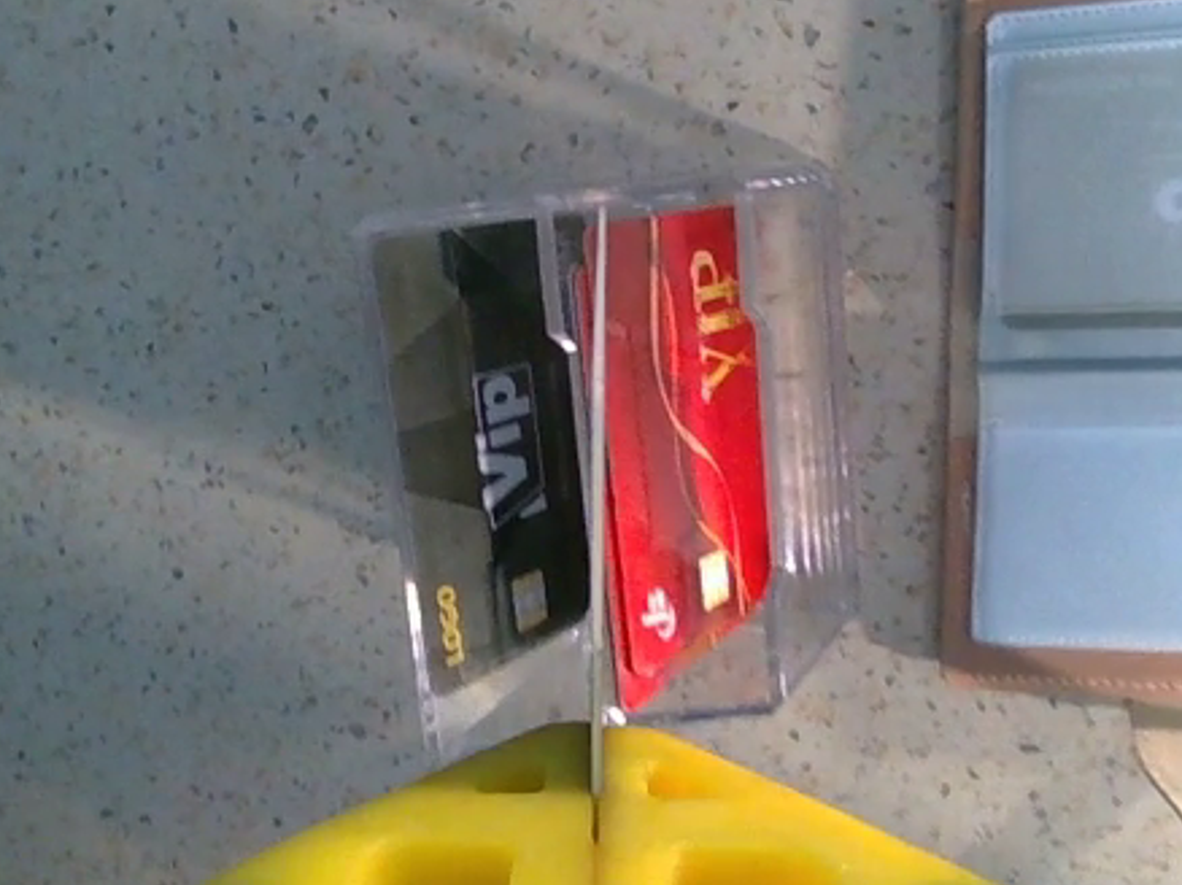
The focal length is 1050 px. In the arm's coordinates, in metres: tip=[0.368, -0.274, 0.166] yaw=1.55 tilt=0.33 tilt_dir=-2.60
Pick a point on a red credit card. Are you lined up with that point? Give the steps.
Red credit card: pixel (686, 500)
Going straight down, the gripper lands at: (710, 467)
Error right in the picture ≈ -0.004 m
Error up in the picture ≈ -0.006 m
Picture right, in the arm's axes = (cos(yaw), sin(yaw)) = (cos(1.55), sin(1.55)) = (0.021, 1.000)
Picture up, in the arm's axes = (-sin(yaw), cos(yaw)) = (-1.000, 0.021)
Move = error right × picture right + error up × picture up = -0.004 × (0.021, 1.000) + (-0.006) × (-1.000, 0.021) = (0.006, -0.004) m
New position = tip + move = (0.368, -0.274) + (0.006, -0.004) = (0.374, -0.278) m
Distance to move = √(0.006² + (-0.004)²) = 0.007 m
Lined up (within 0.02 m)? 0.007 < 0.02, so yes
